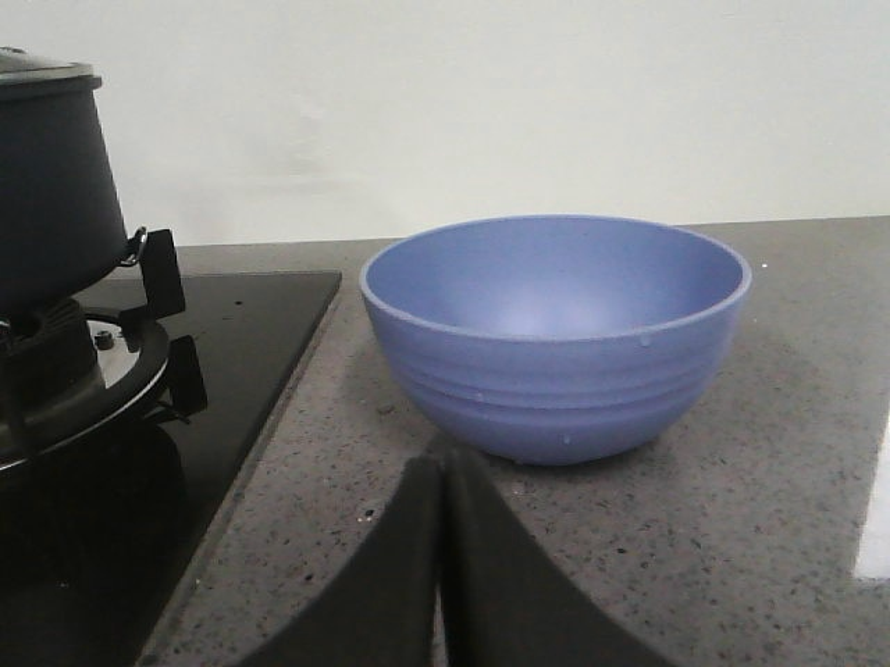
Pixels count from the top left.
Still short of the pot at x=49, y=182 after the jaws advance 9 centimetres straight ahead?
yes
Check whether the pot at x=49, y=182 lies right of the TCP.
no
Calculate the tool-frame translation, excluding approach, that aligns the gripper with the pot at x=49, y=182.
left 15.6 centimetres, up 2.6 centimetres
